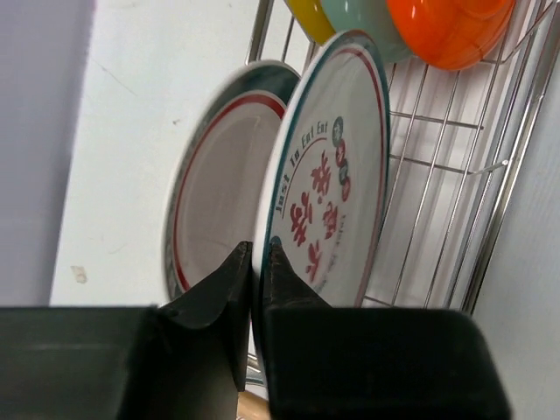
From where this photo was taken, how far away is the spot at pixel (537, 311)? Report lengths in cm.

About 29.8 centimetres.

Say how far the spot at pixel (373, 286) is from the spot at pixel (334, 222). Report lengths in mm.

About 150 millimetres.

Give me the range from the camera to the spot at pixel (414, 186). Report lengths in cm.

About 32.9 centimetres.

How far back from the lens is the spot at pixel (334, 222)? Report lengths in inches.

About 8.7 inches.

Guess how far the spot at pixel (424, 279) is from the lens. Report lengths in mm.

About 324 millimetres.

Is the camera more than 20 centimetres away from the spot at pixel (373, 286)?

Yes.

